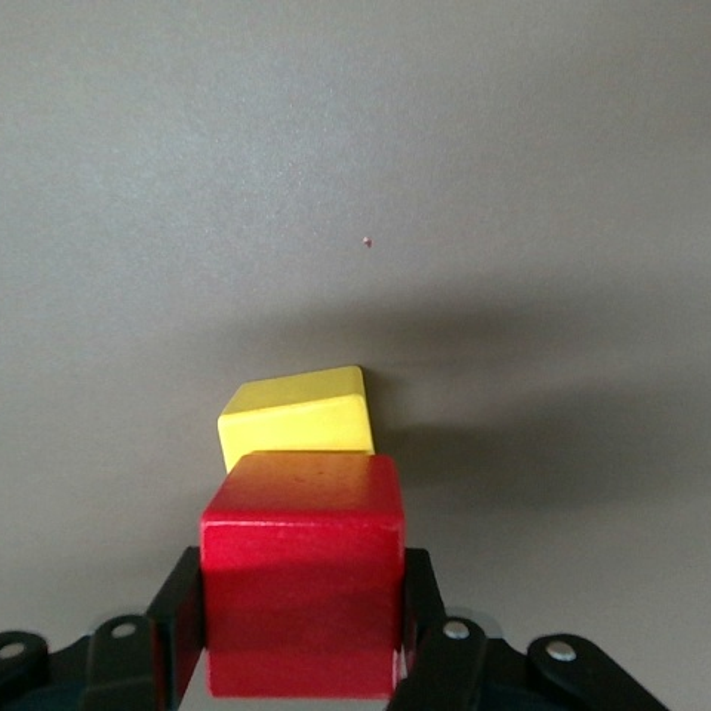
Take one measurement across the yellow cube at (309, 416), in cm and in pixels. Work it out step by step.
Actual span ≈ 5.0 cm
Endpoints: (218, 429), (368, 408)
Span in the image = √((368 - 218)² + (429 - 408)²) = 151 px
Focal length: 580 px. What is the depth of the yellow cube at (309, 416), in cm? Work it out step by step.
Distance = focal length × actual span / span in the image = 580 × 5.0 / 151 = 19.2 cm
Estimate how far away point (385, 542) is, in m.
0.139
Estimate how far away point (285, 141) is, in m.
0.210
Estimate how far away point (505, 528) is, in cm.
24.7
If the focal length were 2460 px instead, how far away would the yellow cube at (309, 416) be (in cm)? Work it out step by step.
Distance = focal length × actual span / span in the image = 2460 × 5.0 / 151 = 81.5 cm
